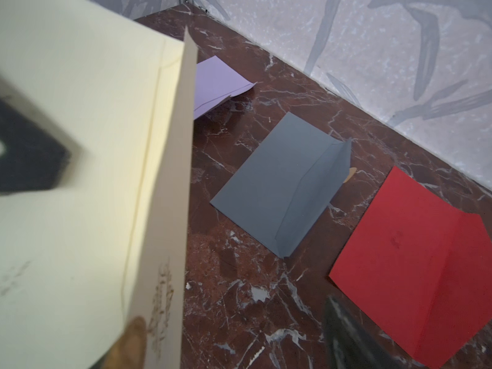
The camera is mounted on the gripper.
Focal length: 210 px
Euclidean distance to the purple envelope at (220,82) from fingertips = 38.2 centimeters
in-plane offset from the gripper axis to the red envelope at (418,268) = 22.1 centimeters to the right, 11.8 centimeters down
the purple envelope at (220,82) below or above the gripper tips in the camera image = above
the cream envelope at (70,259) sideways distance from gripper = 6.6 centimeters to the left
